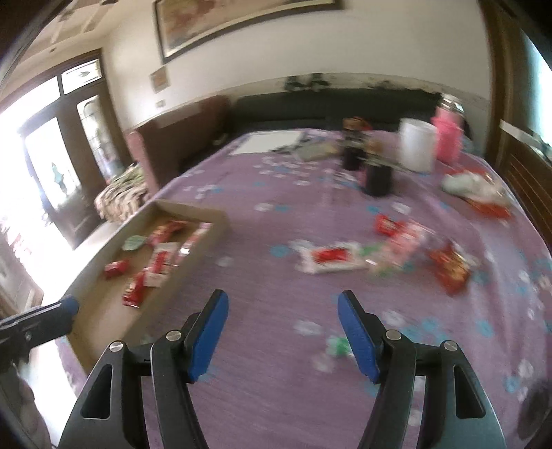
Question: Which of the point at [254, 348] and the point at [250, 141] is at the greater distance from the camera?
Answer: the point at [250, 141]

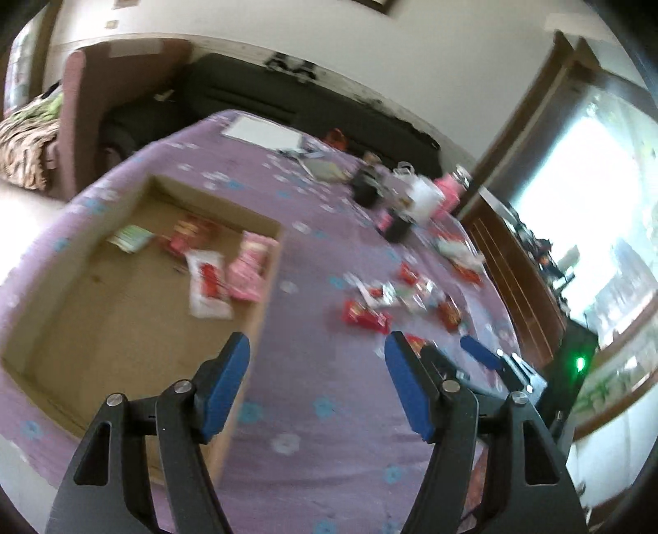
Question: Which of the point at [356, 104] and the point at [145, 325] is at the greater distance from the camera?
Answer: the point at [356, 104]

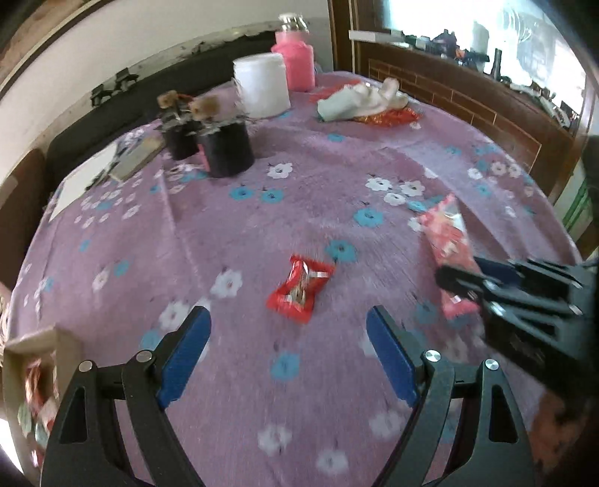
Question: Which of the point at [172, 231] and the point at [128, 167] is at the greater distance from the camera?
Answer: the point at [128, 167]

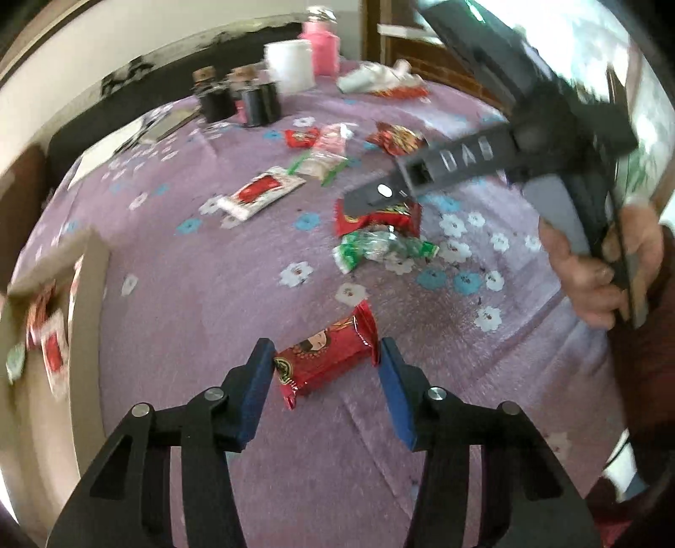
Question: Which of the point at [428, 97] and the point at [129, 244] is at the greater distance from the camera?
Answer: the point at [428, 97]

